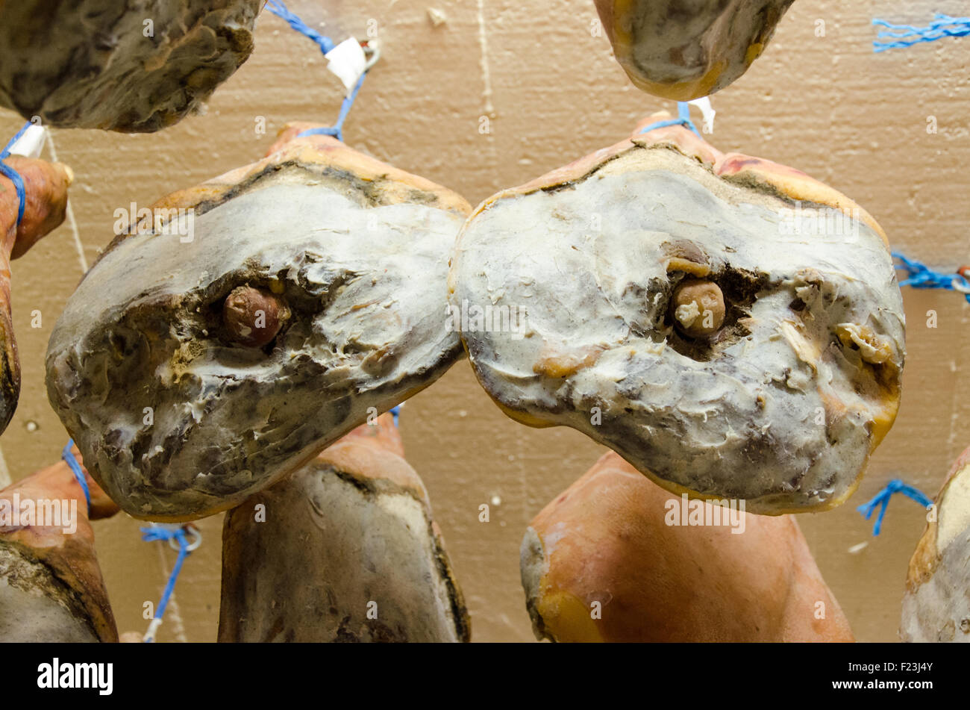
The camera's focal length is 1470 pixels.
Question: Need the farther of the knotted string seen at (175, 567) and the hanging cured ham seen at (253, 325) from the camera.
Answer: knotted string

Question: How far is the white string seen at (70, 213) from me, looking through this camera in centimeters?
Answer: 131

